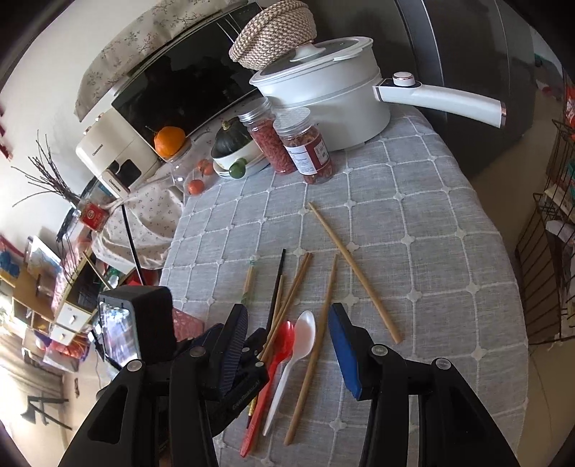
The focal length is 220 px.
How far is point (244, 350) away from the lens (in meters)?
0.180

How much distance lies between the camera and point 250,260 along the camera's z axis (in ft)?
1.096

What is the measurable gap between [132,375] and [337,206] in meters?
0.305

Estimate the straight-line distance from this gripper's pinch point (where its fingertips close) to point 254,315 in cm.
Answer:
16.9

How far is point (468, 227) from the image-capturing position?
0.203 meters

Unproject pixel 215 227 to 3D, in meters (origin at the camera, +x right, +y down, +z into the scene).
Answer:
(-0.145, -0.049, 0.415)

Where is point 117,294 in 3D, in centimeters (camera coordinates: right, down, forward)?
(-11.6, 2.8, 11.5)

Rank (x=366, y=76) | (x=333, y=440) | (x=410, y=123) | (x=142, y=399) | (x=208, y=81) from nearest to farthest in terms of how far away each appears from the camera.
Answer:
(x=142, y=399) → (x=333, y=440) → (x=366, y=76) → (x=410, y=123) → (x=208, y=81)

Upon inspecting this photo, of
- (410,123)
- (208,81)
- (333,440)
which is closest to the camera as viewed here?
(333,440)

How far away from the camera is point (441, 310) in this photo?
183 mm

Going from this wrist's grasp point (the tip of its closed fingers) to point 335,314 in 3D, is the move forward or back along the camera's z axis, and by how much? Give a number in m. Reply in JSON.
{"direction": "back", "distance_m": 0.020}

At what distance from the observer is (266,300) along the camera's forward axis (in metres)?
0.288

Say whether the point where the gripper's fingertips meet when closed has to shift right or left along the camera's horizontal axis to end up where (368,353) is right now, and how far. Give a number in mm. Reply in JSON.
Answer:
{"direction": "right", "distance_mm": 30}

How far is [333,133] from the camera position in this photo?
0.320m

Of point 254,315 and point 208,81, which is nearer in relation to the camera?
point 254,315

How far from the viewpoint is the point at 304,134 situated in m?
0.277

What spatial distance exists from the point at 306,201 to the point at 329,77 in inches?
7.88

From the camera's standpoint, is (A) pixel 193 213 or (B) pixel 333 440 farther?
(A) pixel 193 213

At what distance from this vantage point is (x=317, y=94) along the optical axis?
26.1 centimetres

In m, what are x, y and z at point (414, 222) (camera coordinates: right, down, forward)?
(0.156, -0.037, 0.243)

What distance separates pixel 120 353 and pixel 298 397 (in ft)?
0.598

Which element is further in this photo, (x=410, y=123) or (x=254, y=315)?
(x=410, y=123)

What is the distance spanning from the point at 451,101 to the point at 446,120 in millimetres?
199

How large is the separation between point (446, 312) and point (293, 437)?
0.689 feet

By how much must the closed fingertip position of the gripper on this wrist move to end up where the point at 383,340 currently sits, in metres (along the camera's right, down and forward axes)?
(0.096, 0.053, 0.070)

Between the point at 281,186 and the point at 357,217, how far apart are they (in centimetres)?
16.2

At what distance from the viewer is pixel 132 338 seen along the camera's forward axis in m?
0.095
